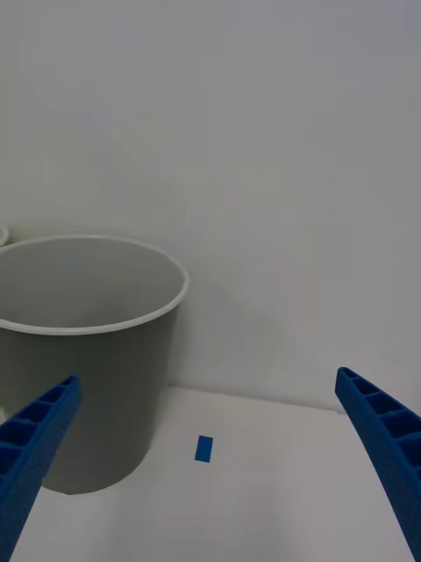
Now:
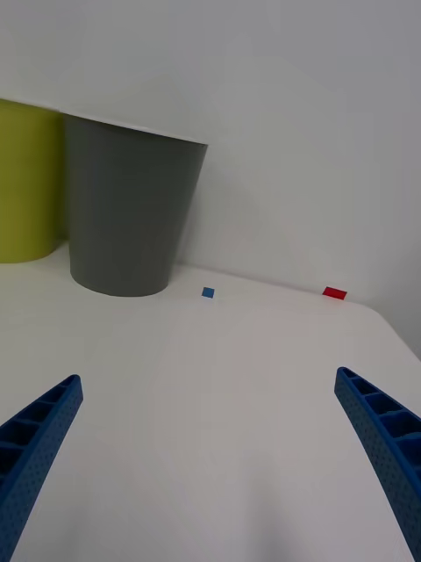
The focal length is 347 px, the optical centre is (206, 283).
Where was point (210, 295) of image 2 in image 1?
[207, 456]
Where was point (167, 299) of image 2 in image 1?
[145, 481]
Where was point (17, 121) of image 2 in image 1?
out of view
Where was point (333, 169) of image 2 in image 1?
[363, 274]
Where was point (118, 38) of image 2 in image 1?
[51, 129]
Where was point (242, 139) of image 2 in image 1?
[235, 244]
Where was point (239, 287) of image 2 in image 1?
[244, 423]
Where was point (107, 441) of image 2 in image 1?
out of view
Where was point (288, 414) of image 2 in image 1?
out of view
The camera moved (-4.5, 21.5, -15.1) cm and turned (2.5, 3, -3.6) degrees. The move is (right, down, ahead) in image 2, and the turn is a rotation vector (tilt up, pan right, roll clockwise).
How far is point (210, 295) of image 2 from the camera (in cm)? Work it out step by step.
In image 1: (207, 456)
Lens distortion: small
Without the rotation = (207, 456) rotated by (-2.5, -3, 3.6) degrees = (177, 475)
Disparity in y = 475 - 295 = 180 px
Pixels from centre = 475 - 283 = 192 px
Depth = (focal length * move down - pixels from centre * move ahead) / disparity = (347 * 21.5 - 192 * (-15.1)) / 180 = (7460.5 - (-2899.2)) / 180 = 10359.7 / 180 = 57.6 cm
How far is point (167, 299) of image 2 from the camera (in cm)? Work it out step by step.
In image 1: (145, 481)
Lens distortion: small
Without the rotation = (145, 481) rotated by (-2.5, -3, 3.6) degrees = (111, 499)
Disparity in y = 499 - 299 = 200 px
Pixels from centre = 499 - 283 = 216 px
Depth = (focal length * move down - pixels from centre * move ahead) / disparity = (347 * 21.5 - 216 * (-15.1)) / 200 = (7460.5 - (-3261.6)) / 200 = 10722.1 / 200 = 53.6 cm
